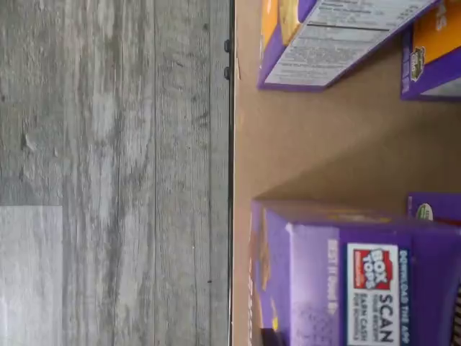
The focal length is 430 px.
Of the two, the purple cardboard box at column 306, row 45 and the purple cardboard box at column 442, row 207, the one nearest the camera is the purple cardboard box at column 306, row 45.
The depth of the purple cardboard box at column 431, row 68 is twenty-eight centimetres.
